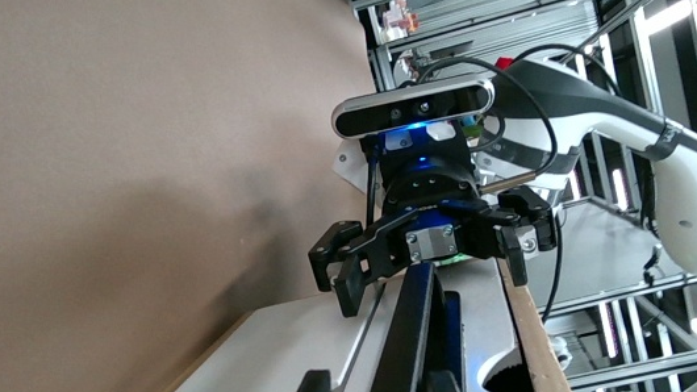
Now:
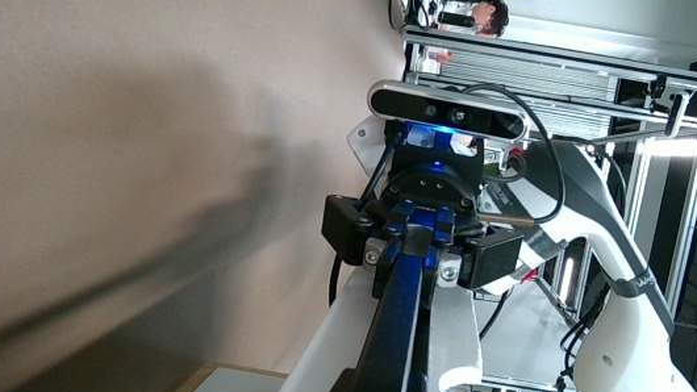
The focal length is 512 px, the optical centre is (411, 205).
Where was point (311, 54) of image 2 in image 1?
[240, 11]
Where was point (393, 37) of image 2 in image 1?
[339, 6]
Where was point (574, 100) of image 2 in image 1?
[550, 1]
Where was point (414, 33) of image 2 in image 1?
out of view
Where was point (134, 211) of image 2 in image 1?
[82, 148]
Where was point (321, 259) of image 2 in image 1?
hidden
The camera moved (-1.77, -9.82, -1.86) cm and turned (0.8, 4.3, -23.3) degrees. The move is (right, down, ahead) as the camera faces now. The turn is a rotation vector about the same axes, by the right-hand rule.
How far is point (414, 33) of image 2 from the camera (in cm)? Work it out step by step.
Match in image 1: out of view, so can't triangulate
Depth ≈ 136.1 cm
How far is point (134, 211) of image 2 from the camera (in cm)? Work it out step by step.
Match in image 1: (82, 148)
Lens distortion: small
With the camera's turn undone = (82, 148) rotated by (-0.8, -4.3, 23.3) degrees = (79, 13)
Shift in y = 13 - 211 = -198 px
Pixels from centre = 13 - 205 = -192 px
Depth = (focal length * move down - pixels from centre * move ahead) / shift = (512 * (-9.82) - (-192) * (-1.86)) / (-198) = (-5027.84 - 357.12) / (-198) = -5384.96 / (-198) = 27.2 cm
